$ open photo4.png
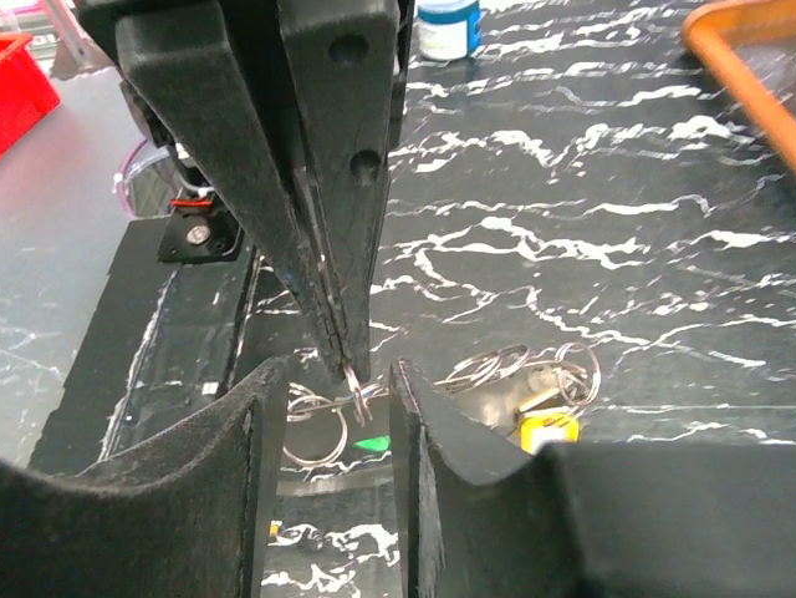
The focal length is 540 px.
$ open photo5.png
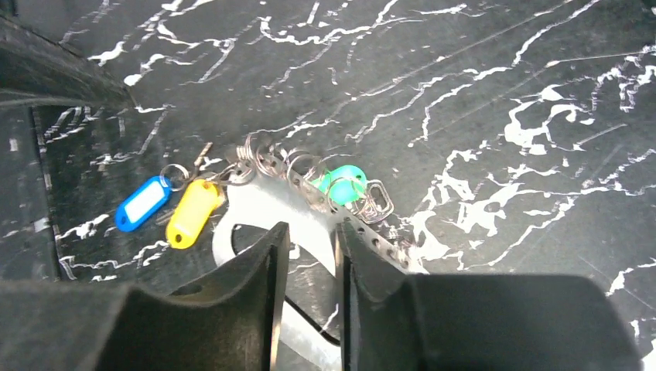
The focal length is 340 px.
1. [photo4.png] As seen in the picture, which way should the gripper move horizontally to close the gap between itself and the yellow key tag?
right
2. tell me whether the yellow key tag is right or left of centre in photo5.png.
left
